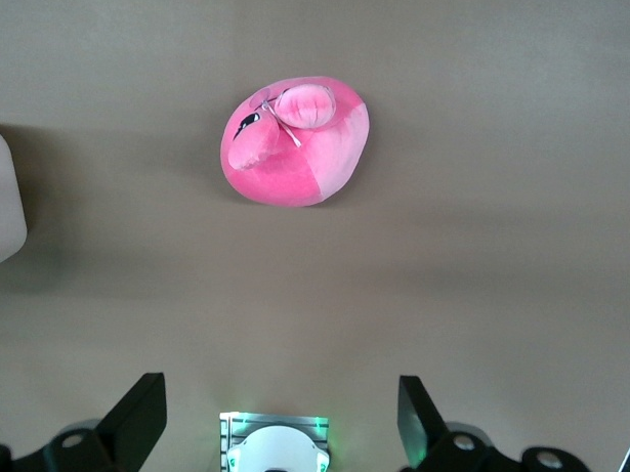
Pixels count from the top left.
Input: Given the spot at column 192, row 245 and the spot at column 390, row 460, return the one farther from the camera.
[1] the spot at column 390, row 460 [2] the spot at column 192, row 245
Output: 1
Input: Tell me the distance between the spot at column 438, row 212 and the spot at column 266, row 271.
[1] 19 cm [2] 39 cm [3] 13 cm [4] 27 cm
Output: 4
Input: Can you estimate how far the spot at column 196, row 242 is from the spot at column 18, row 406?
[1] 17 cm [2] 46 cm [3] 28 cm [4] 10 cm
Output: 2
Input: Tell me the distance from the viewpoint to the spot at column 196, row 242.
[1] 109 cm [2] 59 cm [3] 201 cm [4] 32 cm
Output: 2
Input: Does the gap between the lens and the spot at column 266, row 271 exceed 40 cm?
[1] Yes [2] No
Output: 1
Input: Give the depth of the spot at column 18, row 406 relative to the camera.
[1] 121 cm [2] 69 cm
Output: 2
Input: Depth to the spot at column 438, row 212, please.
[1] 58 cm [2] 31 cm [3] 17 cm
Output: 1
